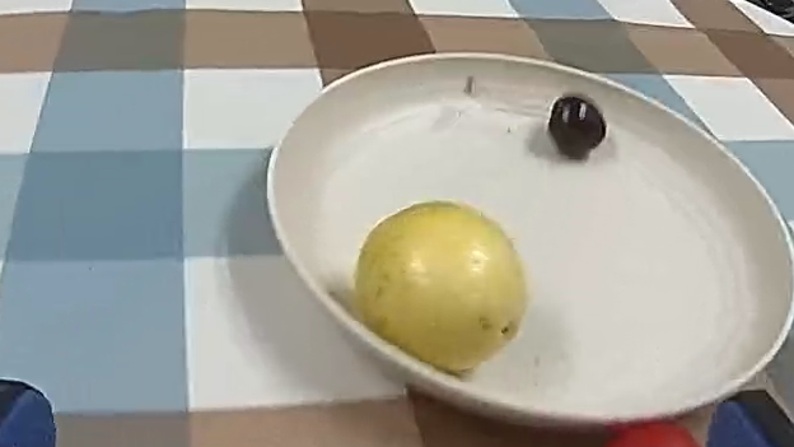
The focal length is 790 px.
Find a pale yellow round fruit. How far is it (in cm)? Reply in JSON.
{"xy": [442, 288], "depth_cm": 21.6}
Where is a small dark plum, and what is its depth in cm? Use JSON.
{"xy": [579, 125], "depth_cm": 32.9}
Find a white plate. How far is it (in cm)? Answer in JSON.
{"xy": [655, 282], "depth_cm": 28.1}
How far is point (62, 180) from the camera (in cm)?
29.3
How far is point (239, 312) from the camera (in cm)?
25.2
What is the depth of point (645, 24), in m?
0.48
